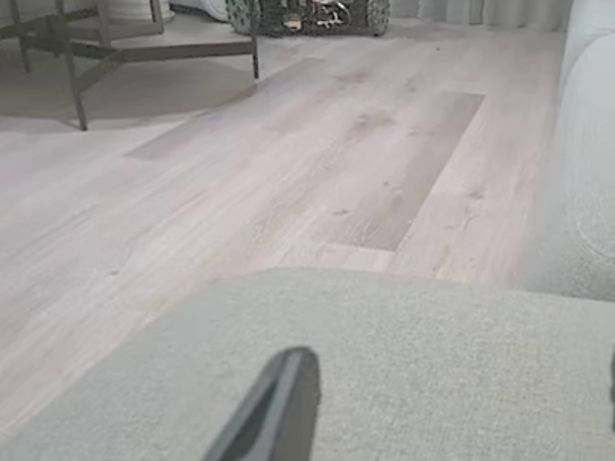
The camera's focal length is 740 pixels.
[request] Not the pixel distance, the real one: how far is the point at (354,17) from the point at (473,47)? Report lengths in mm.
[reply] Roughly 531 millimeters.
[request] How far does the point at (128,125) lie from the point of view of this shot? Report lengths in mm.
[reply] Roughly 2096 millimeters.
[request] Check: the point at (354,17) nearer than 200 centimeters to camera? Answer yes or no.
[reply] No.
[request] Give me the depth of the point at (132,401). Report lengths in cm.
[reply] Roughly 38.4 centimeters.
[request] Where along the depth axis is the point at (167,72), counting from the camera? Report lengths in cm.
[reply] Roughly 261.5 centimeters.
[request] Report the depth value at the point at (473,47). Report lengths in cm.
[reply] Roughly 311.2 centimeters.
